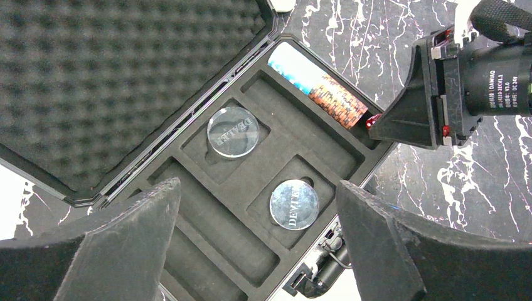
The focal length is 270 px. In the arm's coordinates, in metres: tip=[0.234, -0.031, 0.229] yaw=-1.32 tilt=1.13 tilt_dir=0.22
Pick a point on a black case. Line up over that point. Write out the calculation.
Black case: at (233, 254)
Going straight down, the gripper lands at: (250, 204)
Gap right in the picture: about -0.018 m
Gap up in the picture: about -0.055 m
Picture right, in the arm's axes = (cos(yaw), sin(yaw)) = (cos(-1.32), sin(-1.32)) = (0.248, -0.969)
Picture up, in the arm's axes = (-sin(yaw), cos(yaw)) = (0.969, 0.248)
Move = gap right * picture right + gap up * picture up = -0.018 * (0.248, -0.969) + (-0.055) * (0.969, 0.248) = (-0.058, 0.004) m
Target = tip + move = (0.234, -0.031) + (-0.058, 0.004) = (0.176, -0.027) m
Length of the move = sqrt((-0.058)^2 + 0.004^2) = 0.058 m
Lined up already (within 0.02 m)? 0.058 >= 0.02, so no
